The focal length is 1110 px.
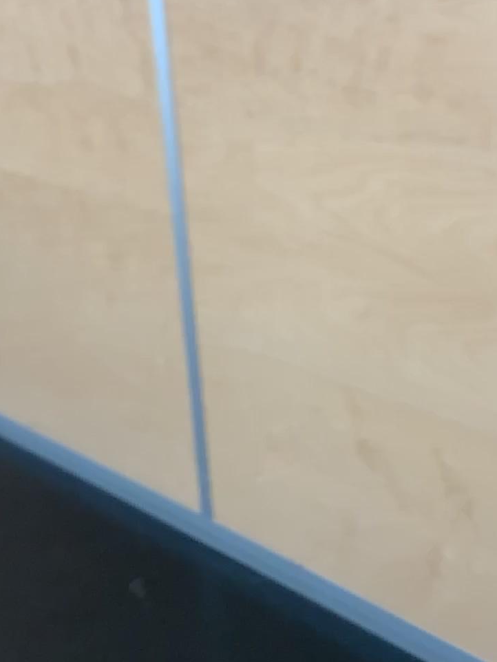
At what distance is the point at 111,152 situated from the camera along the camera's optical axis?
2360mm

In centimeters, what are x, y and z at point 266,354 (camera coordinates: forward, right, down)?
(223, 4, 4)

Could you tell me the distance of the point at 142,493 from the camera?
8.95ft

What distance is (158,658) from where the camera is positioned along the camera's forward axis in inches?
92.2

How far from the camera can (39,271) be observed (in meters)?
2.70

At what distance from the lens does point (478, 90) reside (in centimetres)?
167

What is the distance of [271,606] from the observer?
2.45 m

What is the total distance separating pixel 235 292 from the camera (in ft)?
7.32

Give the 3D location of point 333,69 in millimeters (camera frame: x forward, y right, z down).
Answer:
(1851, 144, -443)

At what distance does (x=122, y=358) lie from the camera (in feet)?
8.51

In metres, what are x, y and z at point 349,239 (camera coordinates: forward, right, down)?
(1.97, 0.18, -0.16)

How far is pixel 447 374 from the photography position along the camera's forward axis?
1.92 meters
